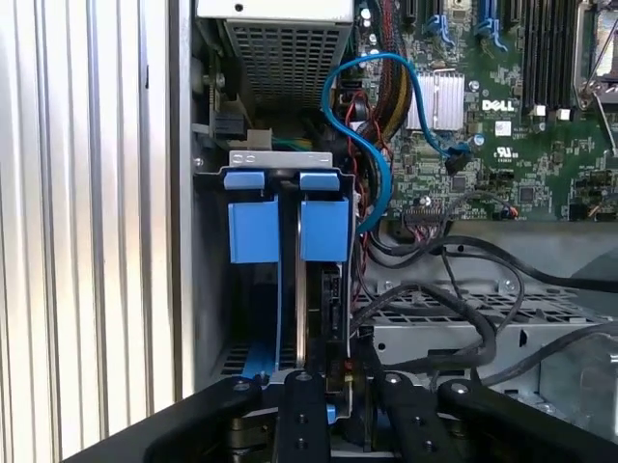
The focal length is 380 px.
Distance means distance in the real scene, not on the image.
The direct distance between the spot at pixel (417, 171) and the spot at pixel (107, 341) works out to 286 mm.
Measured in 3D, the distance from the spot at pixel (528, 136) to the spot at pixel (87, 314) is 385 mm.
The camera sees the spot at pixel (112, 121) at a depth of 299 mm.
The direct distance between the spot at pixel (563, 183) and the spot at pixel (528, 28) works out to 127 mm.
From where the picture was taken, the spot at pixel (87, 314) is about 307 mm away.
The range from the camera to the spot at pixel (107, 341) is 309 mm.
